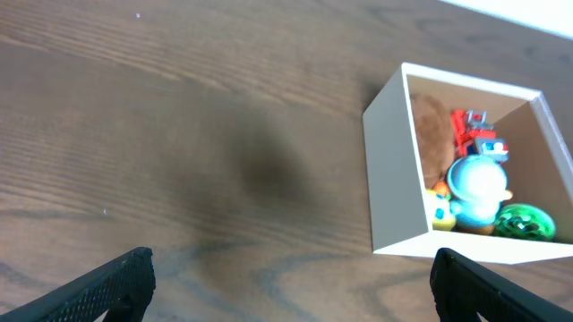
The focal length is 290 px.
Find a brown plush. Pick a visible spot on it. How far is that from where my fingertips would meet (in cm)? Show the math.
Where the fingertips would meet: at (286, 264), depth ≈ 9.5 cm
Brown plush: at (432, 123), depth ≈ 30.6 cm
Forward = object depth - fingertip depth = 30.6 - 9.5 = 21.1 cm
Right of the fingertips ≈ 15.3 cm
Down from the fingertips ≈ -7.4 cm
Distance = sqrt(forward^2 + right^2 + down^2) = sqrt(21.1^2 + 15.3^2 + (-7.4)^2) = 27.1 cm
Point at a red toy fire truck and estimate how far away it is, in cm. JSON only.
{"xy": [474, 133], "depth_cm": 34.4}
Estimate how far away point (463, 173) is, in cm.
30.3
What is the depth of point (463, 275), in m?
0.080
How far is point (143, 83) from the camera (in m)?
0.350
